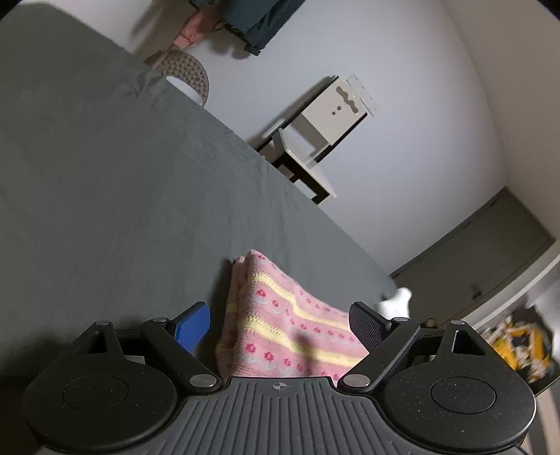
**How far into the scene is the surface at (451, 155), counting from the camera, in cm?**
That's 184.6 centimetres.

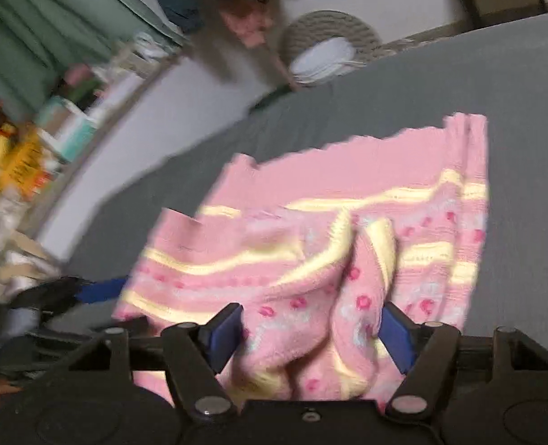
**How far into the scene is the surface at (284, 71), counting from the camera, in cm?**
That's 135.5 centimetres.

